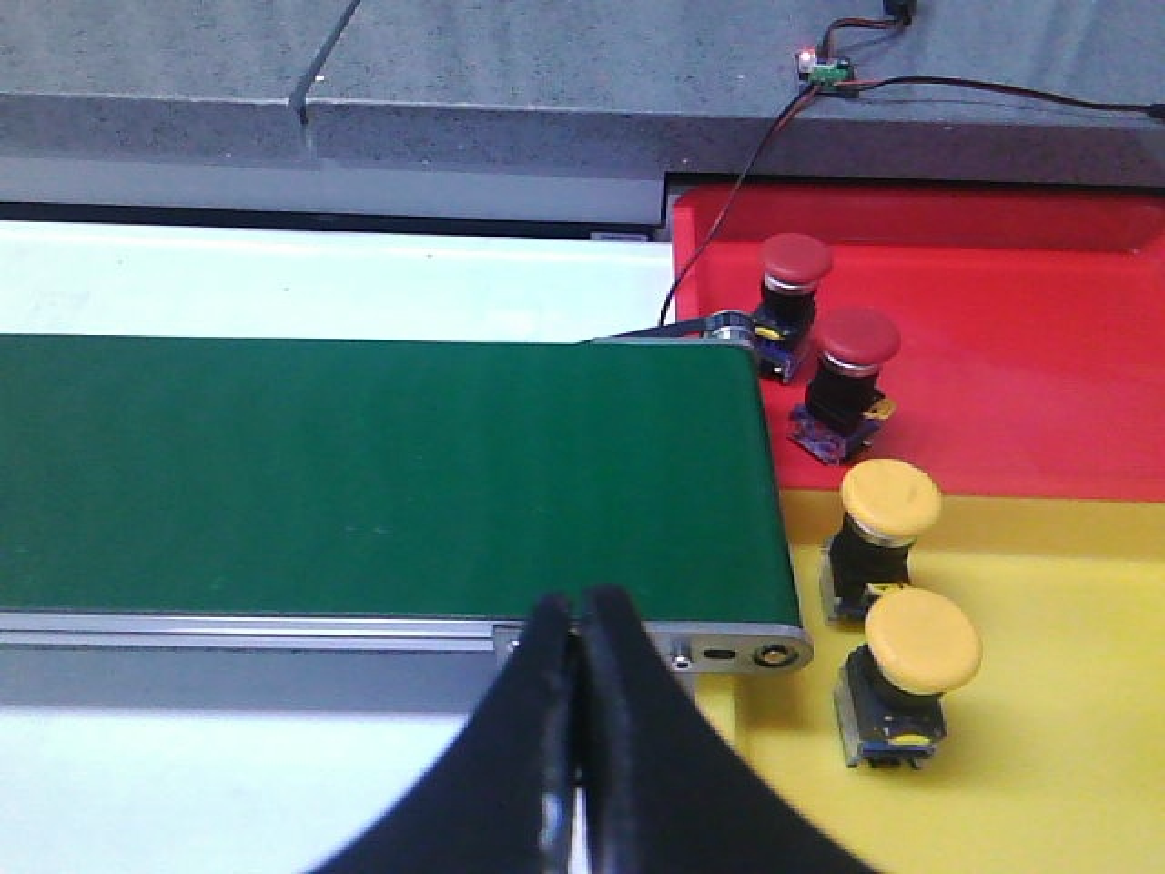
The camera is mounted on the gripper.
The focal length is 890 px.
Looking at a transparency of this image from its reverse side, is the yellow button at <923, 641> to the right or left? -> Left.
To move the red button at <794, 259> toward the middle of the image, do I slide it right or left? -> Left.
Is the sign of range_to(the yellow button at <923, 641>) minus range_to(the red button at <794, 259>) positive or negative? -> Negative.
